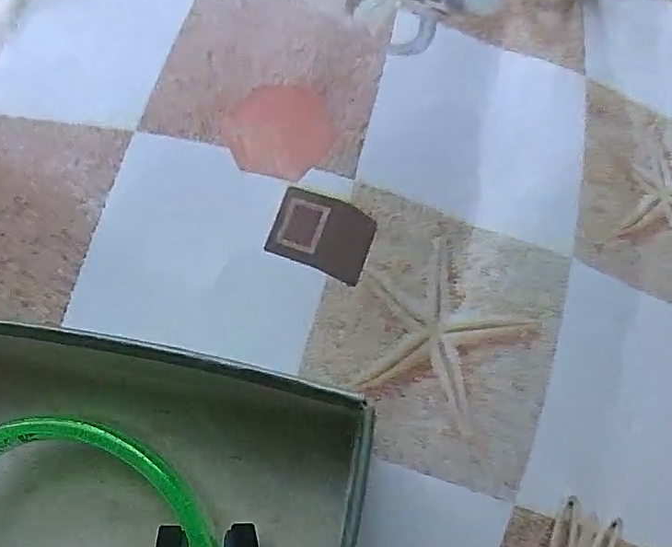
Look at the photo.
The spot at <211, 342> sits 13.7 centimeters from the camera.
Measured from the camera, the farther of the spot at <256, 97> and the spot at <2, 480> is the spot at <256, 97>.
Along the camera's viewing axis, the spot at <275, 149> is 15.3 centimeters out.
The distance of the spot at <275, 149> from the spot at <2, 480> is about 11.6 centimeters.
